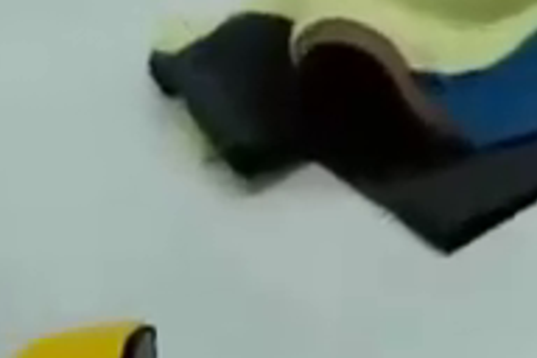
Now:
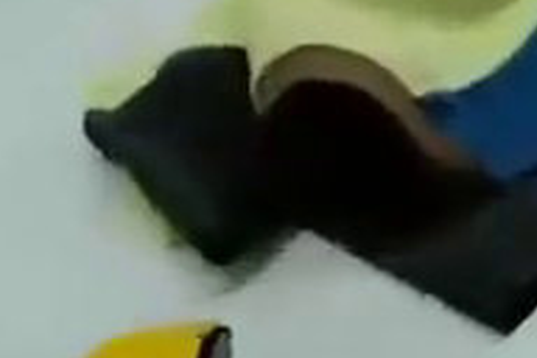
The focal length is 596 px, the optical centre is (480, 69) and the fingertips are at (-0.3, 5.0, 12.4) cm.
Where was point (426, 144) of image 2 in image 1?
[416, 106]
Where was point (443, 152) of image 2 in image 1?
[429, 116]
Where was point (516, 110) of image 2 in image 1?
[496, 95]
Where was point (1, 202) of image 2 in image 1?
[64, 117]
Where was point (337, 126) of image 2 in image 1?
[350, 84]
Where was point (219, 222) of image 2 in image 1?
[250, 143]
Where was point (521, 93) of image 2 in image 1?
[504, 84]
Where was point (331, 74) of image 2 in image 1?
[348, 39]
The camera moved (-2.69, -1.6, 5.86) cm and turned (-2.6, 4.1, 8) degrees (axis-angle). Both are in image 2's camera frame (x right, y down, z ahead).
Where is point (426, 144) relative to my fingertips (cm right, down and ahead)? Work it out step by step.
Same point in image 1: (416, 106)
Lens distortion: small
Without the rotation = (416, 106) rotated by (2.6, -4.1, -8) degrees = (377, 91)
Shift in y = 91 - 144 = -53 px
Pixels from centre = 91 - 69 = 22 px
Depth = (focal length * move down - pixels from centre * move ahead) / shift = (596 * (-1.6) - 22 * 5.86) / (-53) = (-953.6 - 128.92) / (-53) = -1082.52 / (-53) = 20.4 cm
Right of the camera = (x - centre x) * depth / focal length = (426 - 480) * 20.4 / 596 = -1.8 cm
Down from the camera = (y - centre y) * depth / focal length = (144 - 69) * 20.4 / 596 = 2.6 cm
Offset = (right, down, depth) - fingertips = (-1.8, 2.6, 20.4) - (-0.3, 5.0, 12.4) = (-1.5, -2.4, 8.0) cm
Between the fingers? no
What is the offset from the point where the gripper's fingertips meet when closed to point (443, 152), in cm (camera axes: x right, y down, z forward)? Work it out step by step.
Same point in image 1: (429, 116)
Lens distortion: small
Without the rotation = (429, 116) rotated by (2.6, -4.1, -8) degrees = (391, 99)
Shift in y = 99 - 152 = -53 px
Pixels from centre = 99 - 69 = 30 px
Depth = (focal length * move down - pixels from centre * move ahead) / shift = (596 * (-1.6) - 30 * 5.86) / (-53) = (-953.6 - 175.8) / (-53) = -1129.4 / (-53) = 21.3 cm
Right of the camera = (x - centre x) * depth / focal length = (443 - 480) * 21.3 / 596 = -1.3 cm
Down from the camera = (y - centre y) * depth / focal length = (152 - 69) * 21.3 / 596 = 3.0 cm
Offset = (right, down, depth) - fingertips = (-1.3, 3.0, 21.3) - (-0.3, 5.0, 12.4) = (-1.0, -2.0, 8.9) cm
Between the fingers? no
